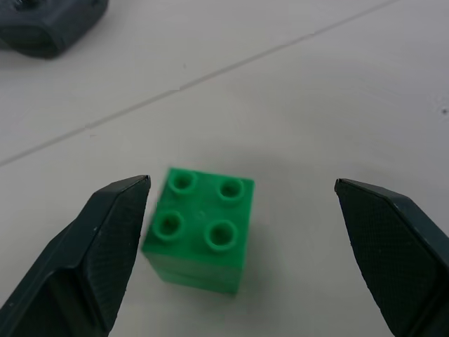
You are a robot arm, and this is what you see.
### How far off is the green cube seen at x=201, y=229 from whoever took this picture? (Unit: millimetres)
Roughly 89 millimetres from the viewpoint.

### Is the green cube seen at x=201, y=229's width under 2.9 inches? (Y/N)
Y

